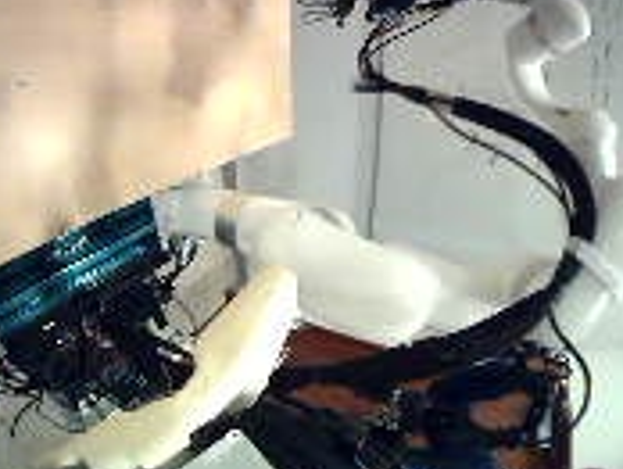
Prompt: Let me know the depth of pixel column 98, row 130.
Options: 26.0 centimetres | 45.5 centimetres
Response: 26.0 centimetres

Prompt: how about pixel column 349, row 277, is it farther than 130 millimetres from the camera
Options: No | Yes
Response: Yes

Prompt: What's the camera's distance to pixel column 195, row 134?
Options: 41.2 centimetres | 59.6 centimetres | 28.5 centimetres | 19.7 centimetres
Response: 41.2 centimetres

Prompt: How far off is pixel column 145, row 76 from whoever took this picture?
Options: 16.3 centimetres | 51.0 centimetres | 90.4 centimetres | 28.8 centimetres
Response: 28.8 centimetres

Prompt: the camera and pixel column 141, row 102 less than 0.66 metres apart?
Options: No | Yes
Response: Yes

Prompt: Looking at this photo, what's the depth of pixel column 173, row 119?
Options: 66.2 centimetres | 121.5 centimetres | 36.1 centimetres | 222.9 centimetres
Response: 36.1 centimetres

